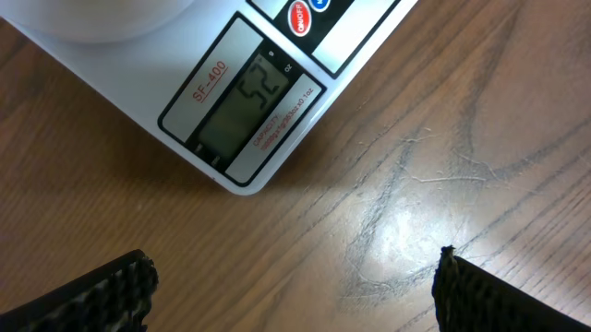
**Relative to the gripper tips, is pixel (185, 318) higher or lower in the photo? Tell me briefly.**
In the photo, pixel (185, 318) appears lower than the gripper tips.

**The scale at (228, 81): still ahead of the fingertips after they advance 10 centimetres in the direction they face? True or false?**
False

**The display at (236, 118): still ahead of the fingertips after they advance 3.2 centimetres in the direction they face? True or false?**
True

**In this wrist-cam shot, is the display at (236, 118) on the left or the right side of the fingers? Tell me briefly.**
The display at (236, 118) lies to the gripper's left.

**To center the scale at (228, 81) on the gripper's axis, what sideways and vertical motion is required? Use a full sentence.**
Move the gripper 3.3 centimetres to the left and 4.5 centimetres up.

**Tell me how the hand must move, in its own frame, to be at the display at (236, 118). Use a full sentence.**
Go 3.0 centimetres to the left, 2.7 centimetres up and 7.6 centimetres forward.

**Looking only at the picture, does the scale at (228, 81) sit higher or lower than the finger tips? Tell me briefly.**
The scale at (228, 81) is higher in the picture.

